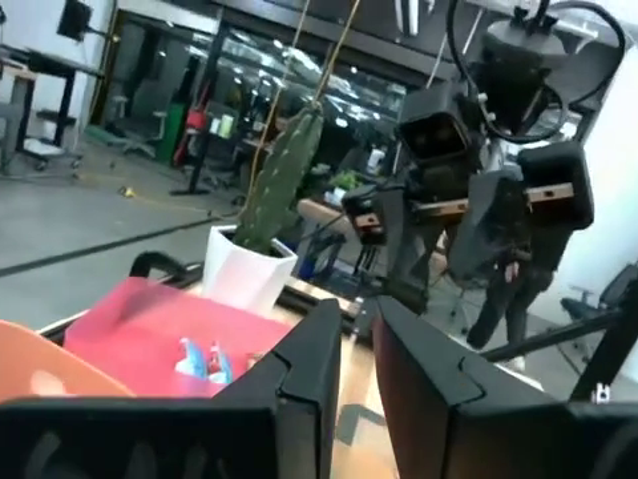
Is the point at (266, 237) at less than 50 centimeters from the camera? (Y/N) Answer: N
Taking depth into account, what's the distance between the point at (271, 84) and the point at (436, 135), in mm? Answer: They're about 5271 millimeters apart.
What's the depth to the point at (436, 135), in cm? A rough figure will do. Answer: It's about 32 centimeters away.
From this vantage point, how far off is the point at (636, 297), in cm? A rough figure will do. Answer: Its depth is about 70 centimeters.
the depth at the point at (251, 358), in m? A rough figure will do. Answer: Estimated at 0.61 meters.
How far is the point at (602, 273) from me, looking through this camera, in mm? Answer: The camera is 4265 millimeters from the point at (602, 273).
